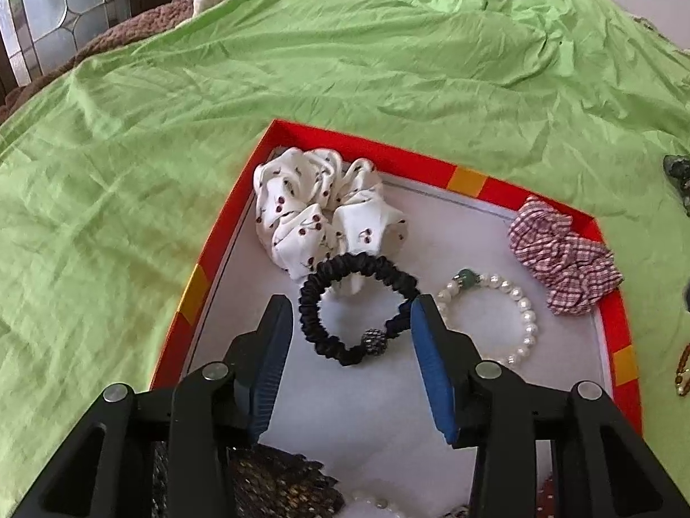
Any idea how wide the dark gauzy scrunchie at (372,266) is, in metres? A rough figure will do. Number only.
0.05
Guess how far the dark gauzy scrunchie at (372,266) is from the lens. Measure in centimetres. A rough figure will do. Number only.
16
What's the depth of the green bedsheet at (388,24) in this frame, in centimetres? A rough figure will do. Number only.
37
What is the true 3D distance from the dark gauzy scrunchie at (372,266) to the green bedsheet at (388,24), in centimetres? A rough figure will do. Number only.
33
